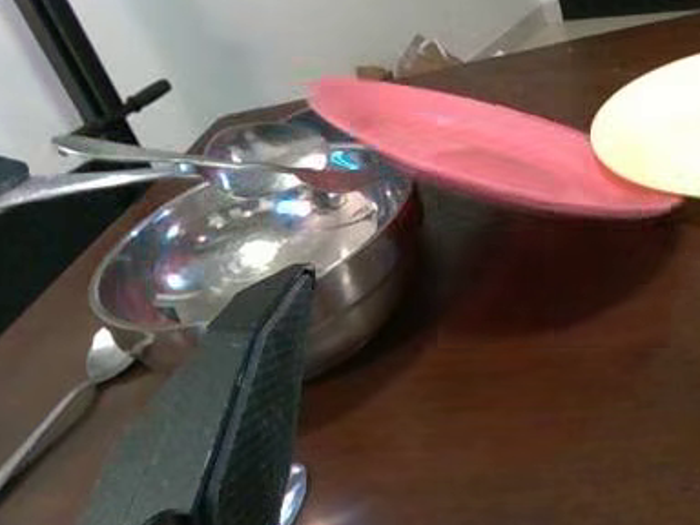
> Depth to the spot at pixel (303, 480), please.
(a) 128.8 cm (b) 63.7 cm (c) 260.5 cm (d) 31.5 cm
(d) 31.5 cm
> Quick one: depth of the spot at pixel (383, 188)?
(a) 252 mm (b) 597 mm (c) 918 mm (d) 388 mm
(d) 388 mm
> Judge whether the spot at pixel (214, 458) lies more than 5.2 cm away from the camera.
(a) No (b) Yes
(b) Yes
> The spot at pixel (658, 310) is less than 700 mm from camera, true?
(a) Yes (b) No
(a) Yes
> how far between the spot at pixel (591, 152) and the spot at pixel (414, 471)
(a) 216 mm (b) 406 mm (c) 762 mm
(a) 216 mm
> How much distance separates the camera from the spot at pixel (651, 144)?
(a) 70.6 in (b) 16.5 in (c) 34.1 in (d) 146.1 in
(b) 16.5 in
